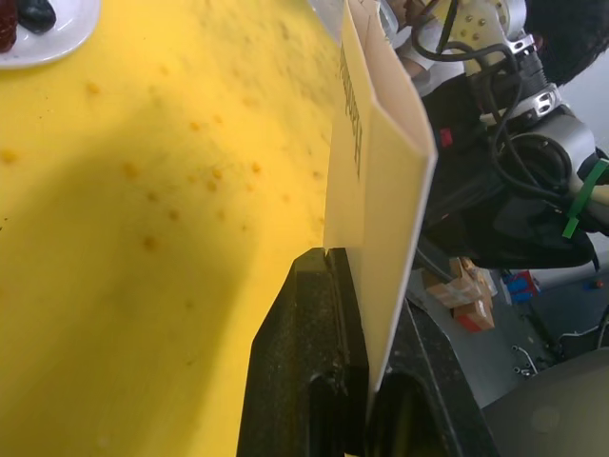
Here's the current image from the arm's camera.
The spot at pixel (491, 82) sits 288 mm from the camera.
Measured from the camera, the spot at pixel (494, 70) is 284 mm away.
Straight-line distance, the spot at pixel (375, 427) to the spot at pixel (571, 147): 310 mm.
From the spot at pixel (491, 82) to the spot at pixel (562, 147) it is 73 mm.
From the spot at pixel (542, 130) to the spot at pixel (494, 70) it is 61 mm.
